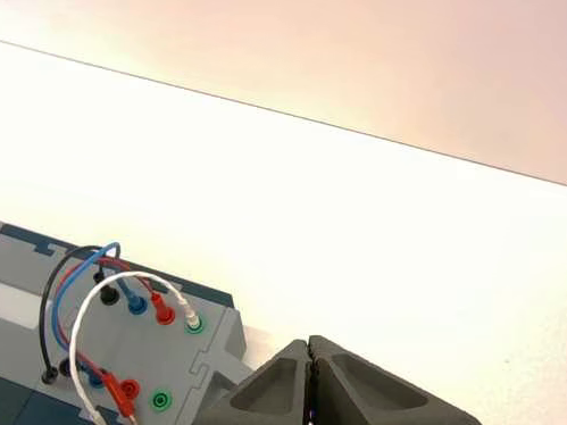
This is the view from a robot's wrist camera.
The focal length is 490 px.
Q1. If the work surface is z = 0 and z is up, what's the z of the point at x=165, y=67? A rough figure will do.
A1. around 2cm

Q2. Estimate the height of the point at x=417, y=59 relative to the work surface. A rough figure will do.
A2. around 10cm

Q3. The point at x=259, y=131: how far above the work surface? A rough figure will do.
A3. around 0cm

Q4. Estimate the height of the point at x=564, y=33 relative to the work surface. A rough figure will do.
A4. around 15cm

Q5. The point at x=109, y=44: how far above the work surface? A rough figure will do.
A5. around 3cm

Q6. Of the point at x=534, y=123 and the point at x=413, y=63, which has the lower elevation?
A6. the point at x=534, y=123

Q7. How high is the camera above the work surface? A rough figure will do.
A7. around 40cm

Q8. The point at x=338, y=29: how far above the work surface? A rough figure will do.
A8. around 11cm

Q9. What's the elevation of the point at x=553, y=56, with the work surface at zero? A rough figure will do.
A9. around 13cm

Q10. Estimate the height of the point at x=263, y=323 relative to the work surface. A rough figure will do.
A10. around 0cm

